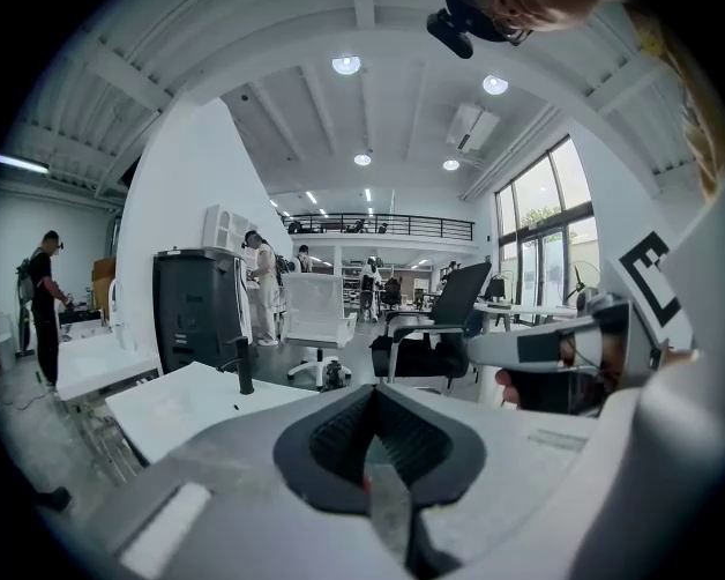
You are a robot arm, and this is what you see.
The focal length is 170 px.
further back: point (351, 154) or point (424, 364): point (351, 154)
distant one of point (321, 227), point (307, 291): point (321, 227)
distance from camera to point (357, 337): 2.58 metres
point (376, 183) z-depth: 5.32 metres
depth of point (412, 163): 4.96 metres
